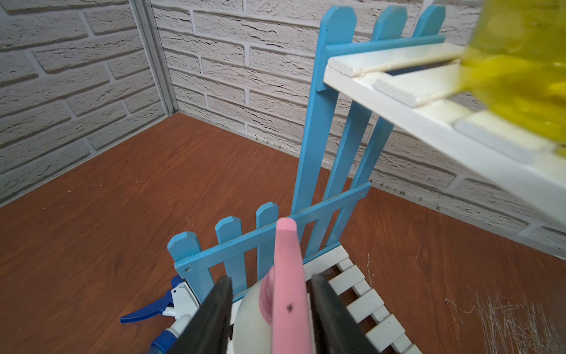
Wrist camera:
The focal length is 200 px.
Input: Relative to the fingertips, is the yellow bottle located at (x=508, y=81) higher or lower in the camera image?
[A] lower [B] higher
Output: B
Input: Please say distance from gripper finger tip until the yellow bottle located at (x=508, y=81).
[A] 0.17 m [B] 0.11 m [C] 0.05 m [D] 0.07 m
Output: B
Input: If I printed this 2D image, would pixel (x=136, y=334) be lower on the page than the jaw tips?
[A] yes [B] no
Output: A
